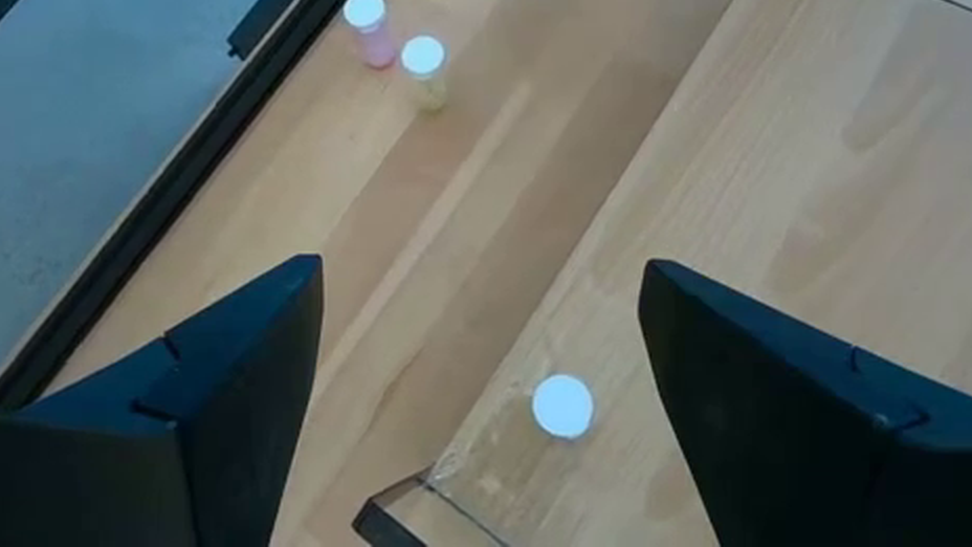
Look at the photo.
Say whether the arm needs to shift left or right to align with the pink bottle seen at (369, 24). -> That's left.
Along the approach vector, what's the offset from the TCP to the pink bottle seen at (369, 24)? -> About 13.7 in along the axis.
